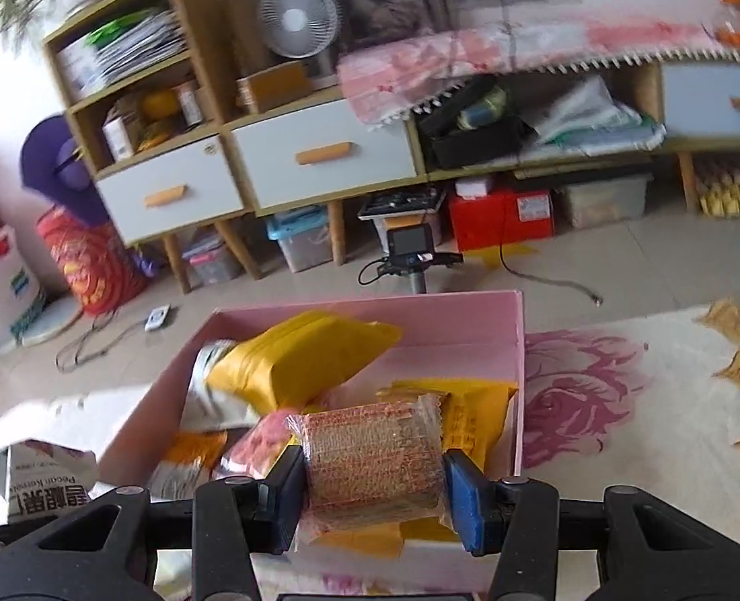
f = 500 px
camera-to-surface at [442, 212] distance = 111.0 centimetres
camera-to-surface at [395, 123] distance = 96.7 centimetres
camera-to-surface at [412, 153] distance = 100.2 centimetres
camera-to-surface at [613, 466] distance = 24.0 centimetres
